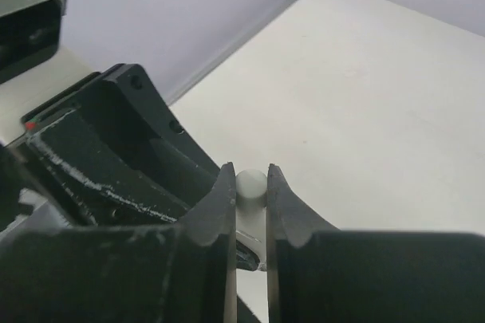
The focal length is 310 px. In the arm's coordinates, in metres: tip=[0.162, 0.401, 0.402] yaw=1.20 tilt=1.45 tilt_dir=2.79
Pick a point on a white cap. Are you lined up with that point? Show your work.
White cap: at (250, 187)
Going straight down, the gripper lands at: (300, 282)
Offset right in the picture ≈ 0.002 m
Offset up in the picture ≈ -0.013 m (measured in the arm's xy plane; from this camera angle, the point appears above the landing spot)
Picture right, in the arm's axes = (cos(yaw), sin(yaw)) = (cos(1.20), sin(1.20)) = (0.362, 0.932)
Picture up, in the arm's axes = (-sin(yaw), cos(yaw)) = (-0.932, 0.362)
Move = offset right · picture right + offset up · picture up = 0.002 · (0.362, 0.932) + (-0.013) · (-0.932, 0.362) = (0.013, -0.003) m
New position = tip + move = (0.162, 0.401) + (0.013, -0.003) = (0.175, 0.398) m
Distance to move = √(0.013² + (-0.003)²) = 0.013 m
Lined up (within 0.02 m)? 0.013 < 0.02, so yes
